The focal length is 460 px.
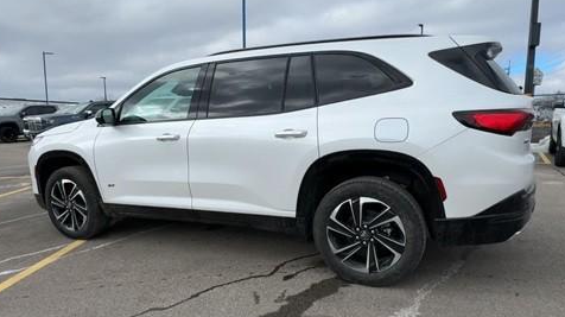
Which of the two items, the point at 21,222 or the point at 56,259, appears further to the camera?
the point at 21,222

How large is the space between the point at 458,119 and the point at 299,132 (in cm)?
112

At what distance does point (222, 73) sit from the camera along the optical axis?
400 centimetres

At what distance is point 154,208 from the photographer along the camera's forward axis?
4258mm

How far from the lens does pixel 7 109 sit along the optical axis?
74.4ft

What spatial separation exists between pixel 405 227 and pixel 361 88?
1.05 m

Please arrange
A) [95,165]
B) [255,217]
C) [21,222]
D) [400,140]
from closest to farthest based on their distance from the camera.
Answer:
[400,140] → [255,217] → [95,165] → [21,222]

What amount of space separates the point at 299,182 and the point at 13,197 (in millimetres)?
6033

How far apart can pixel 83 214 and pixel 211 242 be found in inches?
53.8

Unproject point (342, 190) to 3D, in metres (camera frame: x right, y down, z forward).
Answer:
(0.44, 0.23, 3.37)

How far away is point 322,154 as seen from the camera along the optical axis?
133 inches

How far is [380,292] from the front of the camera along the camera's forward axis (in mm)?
3320

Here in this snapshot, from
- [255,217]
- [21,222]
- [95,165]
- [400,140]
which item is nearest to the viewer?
[400,140]

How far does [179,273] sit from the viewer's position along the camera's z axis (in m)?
3.81

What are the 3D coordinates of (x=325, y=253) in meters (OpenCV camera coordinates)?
(0.33, 0.72, 3.50)

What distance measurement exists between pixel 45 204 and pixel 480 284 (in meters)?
4.36

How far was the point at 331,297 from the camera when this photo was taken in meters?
3.27

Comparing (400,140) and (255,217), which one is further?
(255,217)

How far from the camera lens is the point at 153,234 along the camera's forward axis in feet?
16.4

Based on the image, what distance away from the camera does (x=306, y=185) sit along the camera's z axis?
350cm

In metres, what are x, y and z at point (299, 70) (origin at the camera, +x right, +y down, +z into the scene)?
(0.14, -0.70, 3.66)

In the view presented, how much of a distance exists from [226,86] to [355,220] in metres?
1.58

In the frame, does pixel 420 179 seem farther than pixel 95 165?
No
